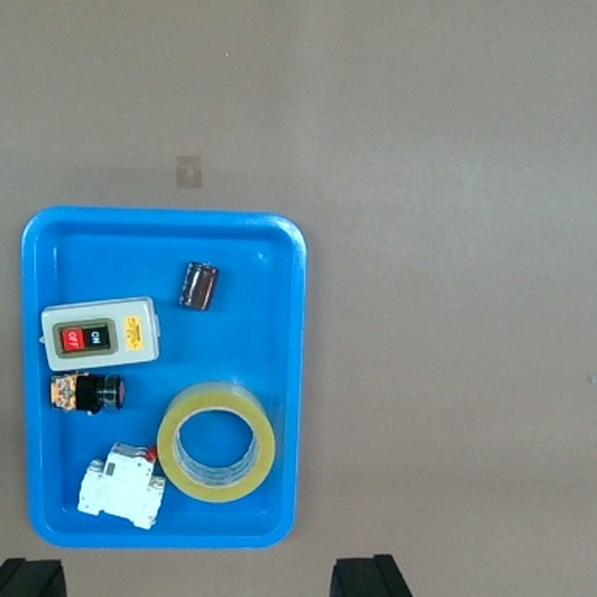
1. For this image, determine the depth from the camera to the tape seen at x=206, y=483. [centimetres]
roughly 58.3 cm
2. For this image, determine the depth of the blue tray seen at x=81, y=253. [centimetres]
roughly 57.9 cm
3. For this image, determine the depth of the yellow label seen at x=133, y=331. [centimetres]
roughly 54.6 cm
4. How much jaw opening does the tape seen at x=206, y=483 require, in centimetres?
roughly 11.0 cm
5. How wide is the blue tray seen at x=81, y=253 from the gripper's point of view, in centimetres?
roughly 26.3 cm
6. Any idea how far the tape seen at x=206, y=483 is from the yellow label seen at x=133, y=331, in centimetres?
roughly 16.3 cm
